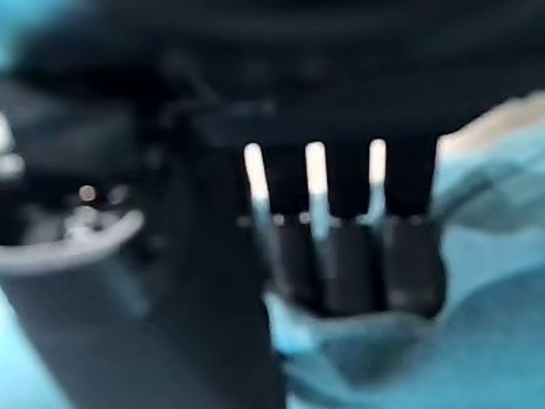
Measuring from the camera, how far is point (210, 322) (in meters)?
0.07

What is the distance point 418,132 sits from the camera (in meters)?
0.06

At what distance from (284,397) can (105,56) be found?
7.3 centimetres

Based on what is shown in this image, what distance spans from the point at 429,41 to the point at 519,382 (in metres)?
0.09

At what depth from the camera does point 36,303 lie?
0.204 feet

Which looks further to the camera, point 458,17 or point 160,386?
point 160,386

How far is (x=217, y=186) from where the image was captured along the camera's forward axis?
72 millimetres

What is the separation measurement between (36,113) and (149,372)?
1.63 inches

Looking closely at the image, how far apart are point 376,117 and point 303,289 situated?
5.9 cm

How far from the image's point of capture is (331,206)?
0.355 feet

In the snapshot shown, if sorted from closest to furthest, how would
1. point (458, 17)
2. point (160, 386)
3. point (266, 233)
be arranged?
point (458, 17), point (160, 386), point (266, 233)

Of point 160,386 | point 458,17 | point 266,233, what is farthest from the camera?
point 266,233

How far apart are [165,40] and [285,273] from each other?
6.8cm

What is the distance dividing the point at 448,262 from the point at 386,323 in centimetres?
3.4

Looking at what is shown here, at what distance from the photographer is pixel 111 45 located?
56 mm

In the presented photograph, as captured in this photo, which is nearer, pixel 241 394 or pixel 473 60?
pixel 473 60

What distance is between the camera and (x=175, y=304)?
0.214 feet

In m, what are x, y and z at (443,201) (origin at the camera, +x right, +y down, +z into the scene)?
(0.056, -0.001, 0.128)

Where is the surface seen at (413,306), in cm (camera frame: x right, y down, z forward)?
(3.4, 2.4, 9.4)

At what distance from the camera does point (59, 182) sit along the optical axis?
0.07 meters

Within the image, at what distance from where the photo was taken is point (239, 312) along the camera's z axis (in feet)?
0.24

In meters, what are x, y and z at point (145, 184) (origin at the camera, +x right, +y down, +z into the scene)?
(-0.018, -0.003, 0.064)

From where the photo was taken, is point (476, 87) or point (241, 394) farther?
point (241, 394)
